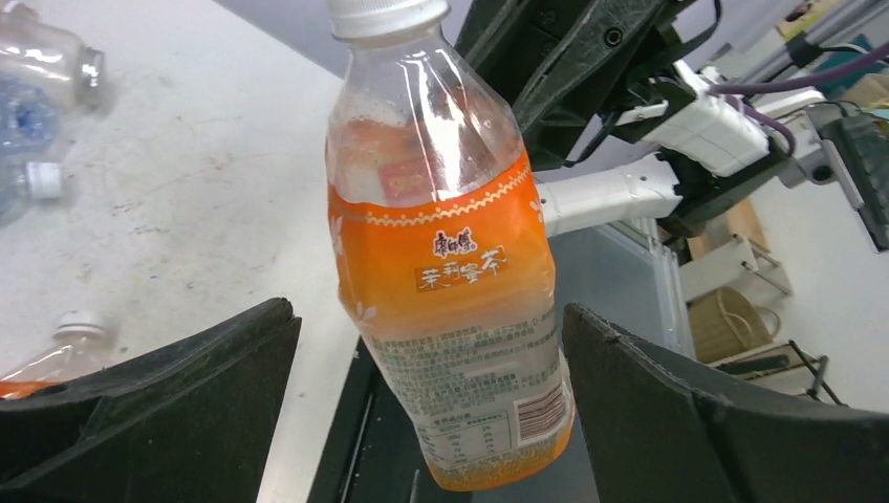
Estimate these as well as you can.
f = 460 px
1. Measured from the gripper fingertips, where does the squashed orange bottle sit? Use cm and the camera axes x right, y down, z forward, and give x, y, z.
0.6, -1.4, -3.8
